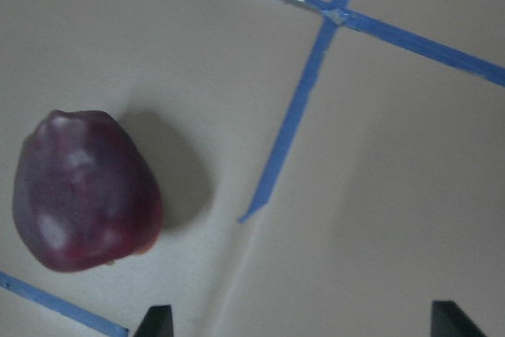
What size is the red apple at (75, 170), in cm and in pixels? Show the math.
Real size ≈ 8.7 cm
Edges: (58, 110), (103, 262)
Apparent size = √((103 − 58)² + (262 − 110)²) = 159 px
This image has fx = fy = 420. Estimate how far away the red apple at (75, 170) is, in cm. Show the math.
Depth = focal length × real size / apparent size = 420 × 8.7 / 159 = 23.0 cm
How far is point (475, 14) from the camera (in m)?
0.239
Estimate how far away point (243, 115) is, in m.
0.258
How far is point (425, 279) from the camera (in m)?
0.251
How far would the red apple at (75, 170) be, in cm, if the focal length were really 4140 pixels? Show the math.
Depth = focal length × real size / apparent size = 4140 × 8.7 / 159 = 226.5 cm
